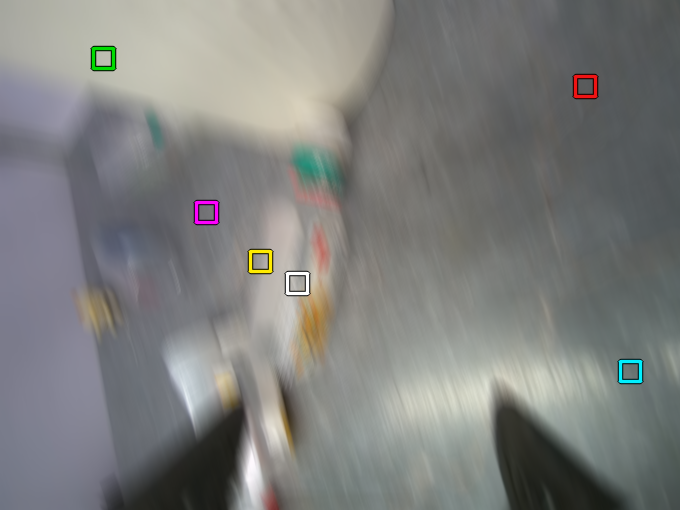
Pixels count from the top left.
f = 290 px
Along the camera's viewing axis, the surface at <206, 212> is 40.8 centimeters out.
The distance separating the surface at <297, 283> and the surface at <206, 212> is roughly 23.7 centimeters.
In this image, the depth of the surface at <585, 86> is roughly 16.3 centimeters.
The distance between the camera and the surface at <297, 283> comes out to 23.7 centimeters.
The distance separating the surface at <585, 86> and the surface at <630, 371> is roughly 16.9 centimeters.
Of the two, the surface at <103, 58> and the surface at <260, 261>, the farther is the surface at <260, 261>.
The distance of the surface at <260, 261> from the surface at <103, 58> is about 15.2 centimeters.
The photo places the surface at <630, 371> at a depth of 15.9 centimeters.
